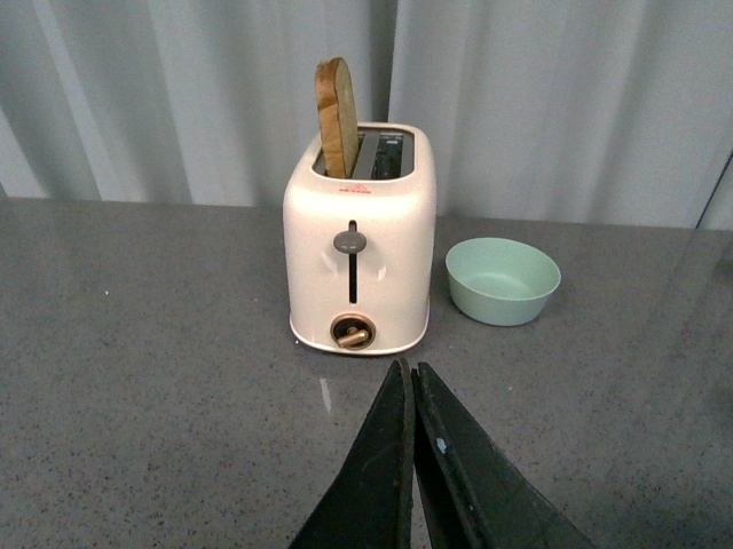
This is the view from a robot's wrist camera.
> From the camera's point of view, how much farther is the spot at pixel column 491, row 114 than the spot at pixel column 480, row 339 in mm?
149 millimetres.
